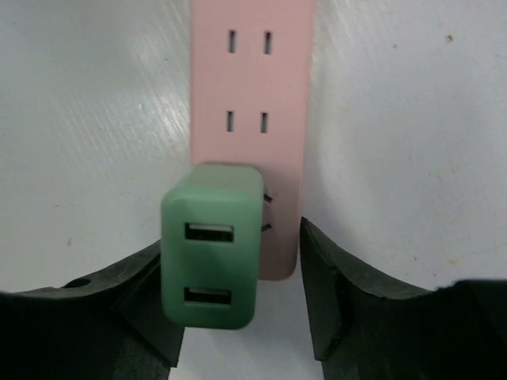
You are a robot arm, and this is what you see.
**If you scatter-plot the objects' pixel coordinates on matplotlib's default y-up axes without inverting them, which of the pink power strip at (x=249, y=87) or the green two-port USB plug at (x=213, y=245) is plotted higher? Answer in JSON.**
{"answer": "the green two-port USB plug"}

**Reading the image line by line, starting at the top like a page of text, which of the green two-port USB plug at (x=213, y=245) or the pink power strip at (x=249, y=87) comes earlier? Answer in JSON.**
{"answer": "the pink power strip"}

